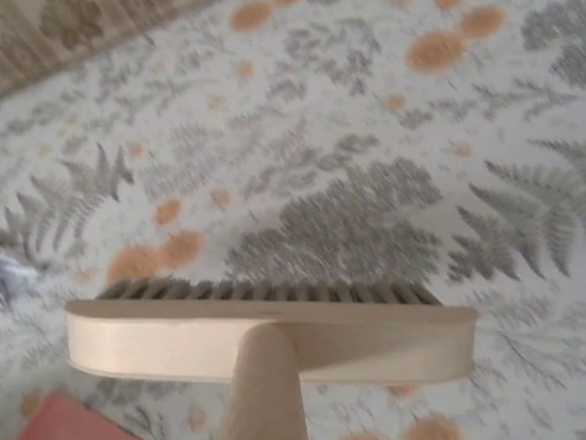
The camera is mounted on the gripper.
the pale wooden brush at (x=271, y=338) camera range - 7.1in.
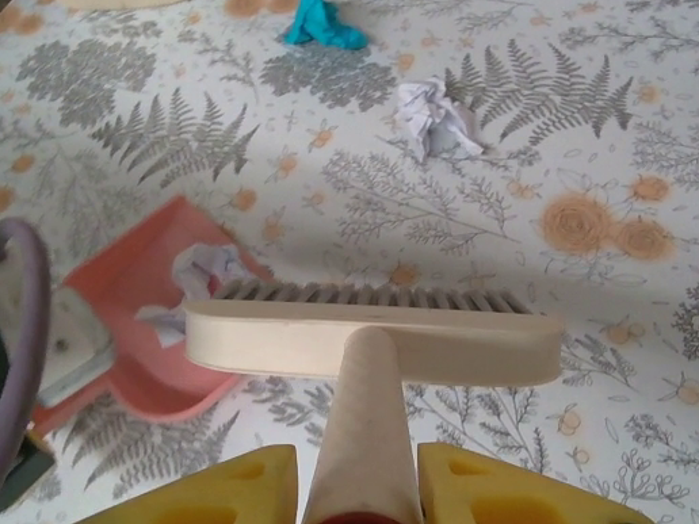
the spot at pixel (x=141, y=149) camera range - 17.7in.
